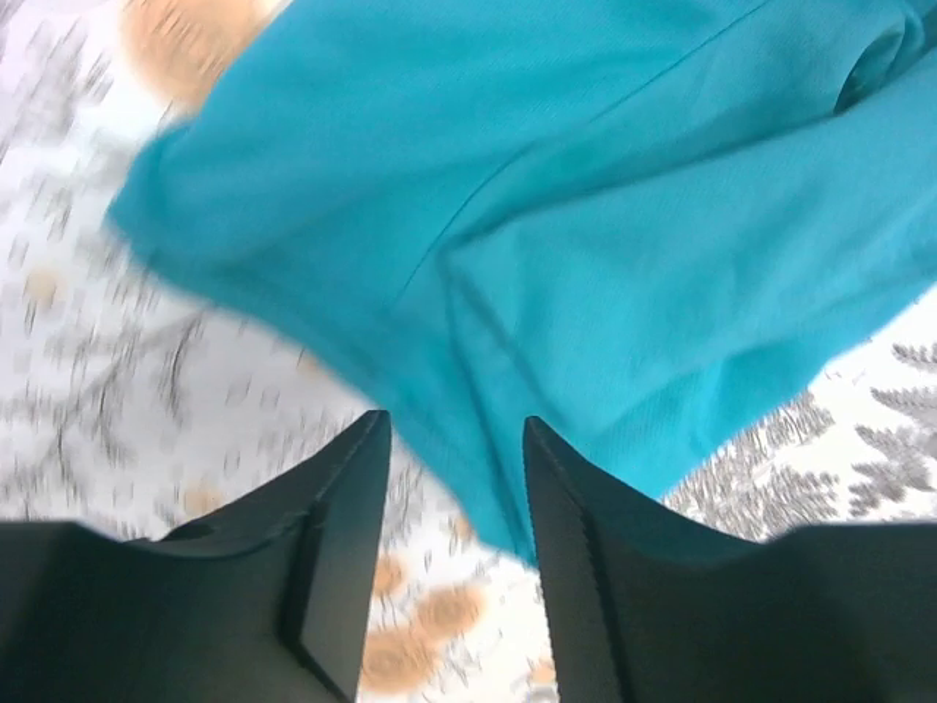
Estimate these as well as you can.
Prompt: State whether the fabric at [612, 220] appears left or right of the gripper.
Response: Right.

Prompt: how far ahead of the gripper tips is the fabric at [612, 220] along its axis
Response: 2.6 inches.

